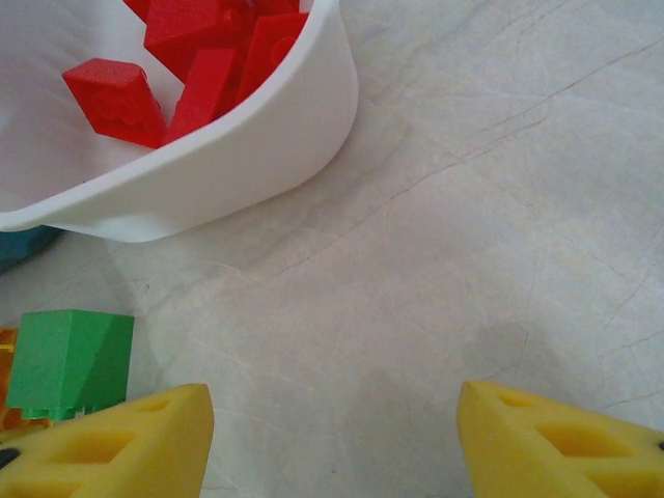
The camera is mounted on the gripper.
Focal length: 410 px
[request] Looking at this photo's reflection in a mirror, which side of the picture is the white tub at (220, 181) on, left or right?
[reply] Right.
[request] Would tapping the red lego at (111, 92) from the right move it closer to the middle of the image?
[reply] No.
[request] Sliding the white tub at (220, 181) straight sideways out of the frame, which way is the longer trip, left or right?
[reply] Right.
